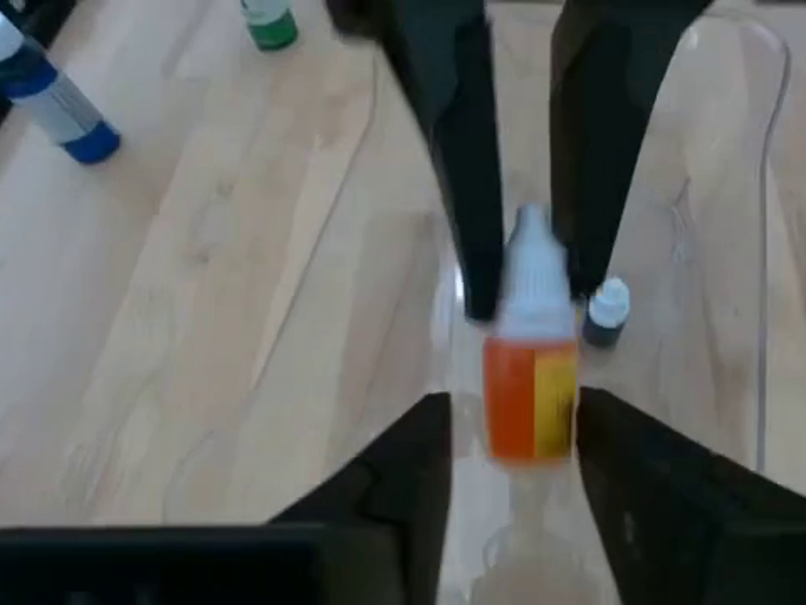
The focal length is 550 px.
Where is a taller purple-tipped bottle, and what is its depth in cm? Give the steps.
Pixel: (39, 89)
Opposite edges: (7, 97), (45, 59)
Size in pixels = sqrt((45 - 7)^2 + (97 - 59)^2) = 54 px
True size ≈ 3.1 cm
Distance = focal length * true size / size in pixels = 550 * 3.1 / 54 = 31.6 cm
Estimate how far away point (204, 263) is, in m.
0.315
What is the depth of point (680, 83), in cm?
33.2
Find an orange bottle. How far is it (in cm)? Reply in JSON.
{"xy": [531, 352], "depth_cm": 8.3}
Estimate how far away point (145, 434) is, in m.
0.272
